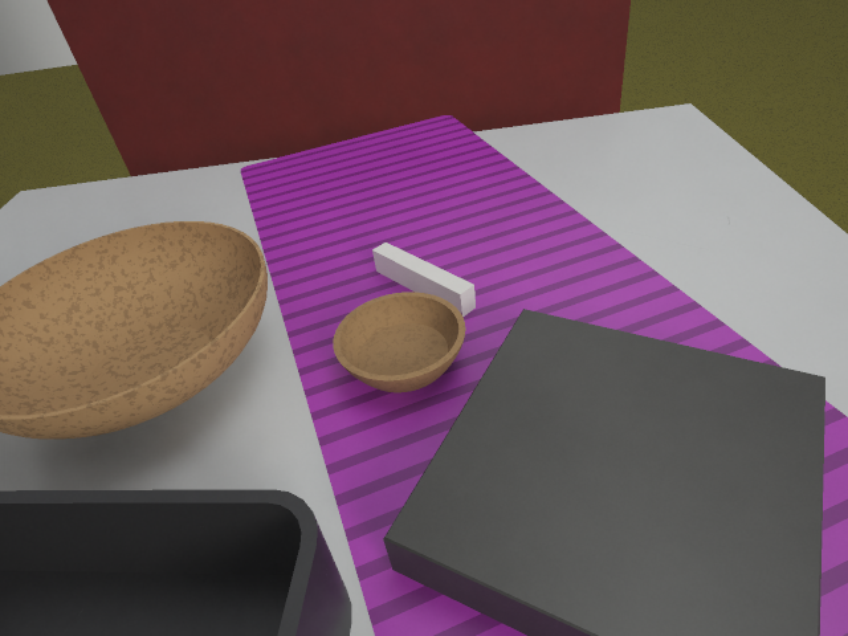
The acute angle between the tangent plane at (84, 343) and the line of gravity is 58°.
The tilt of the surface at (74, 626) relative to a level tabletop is 0°.
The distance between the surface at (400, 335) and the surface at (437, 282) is 43 mm.
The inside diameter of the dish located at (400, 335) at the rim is 68 mm.
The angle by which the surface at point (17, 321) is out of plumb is 30°.
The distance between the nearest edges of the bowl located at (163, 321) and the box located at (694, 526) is 121 mm.
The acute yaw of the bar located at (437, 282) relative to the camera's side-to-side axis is 46°.
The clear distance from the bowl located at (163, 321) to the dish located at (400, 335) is 42 mm.
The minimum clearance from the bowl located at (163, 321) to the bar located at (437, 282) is 80 mm.
